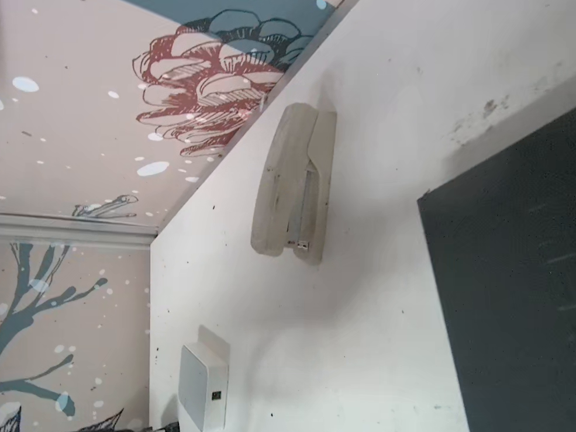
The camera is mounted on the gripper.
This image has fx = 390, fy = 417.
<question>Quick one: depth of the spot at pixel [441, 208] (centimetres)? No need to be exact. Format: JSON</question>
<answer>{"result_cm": 17}</answer>
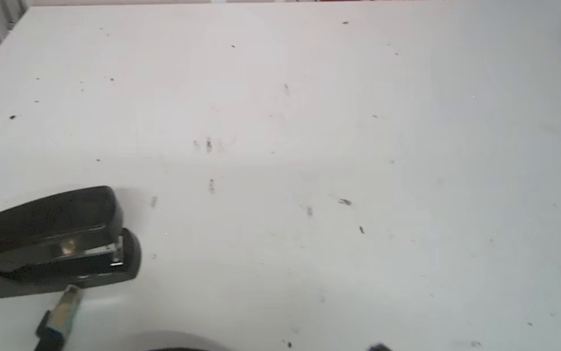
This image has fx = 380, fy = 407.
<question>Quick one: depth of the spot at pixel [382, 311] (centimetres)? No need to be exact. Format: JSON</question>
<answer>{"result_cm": 22}</answer>
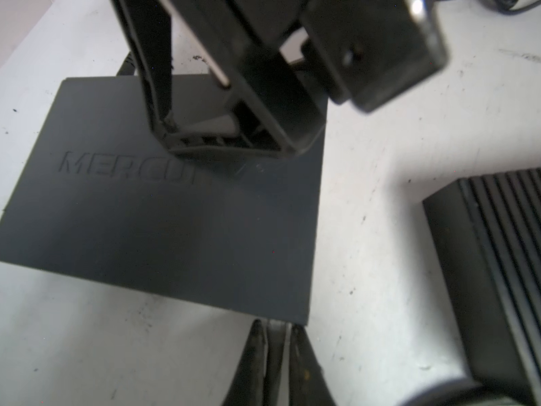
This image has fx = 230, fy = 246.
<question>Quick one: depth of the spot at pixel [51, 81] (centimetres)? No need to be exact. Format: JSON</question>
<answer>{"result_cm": 18}</answer>
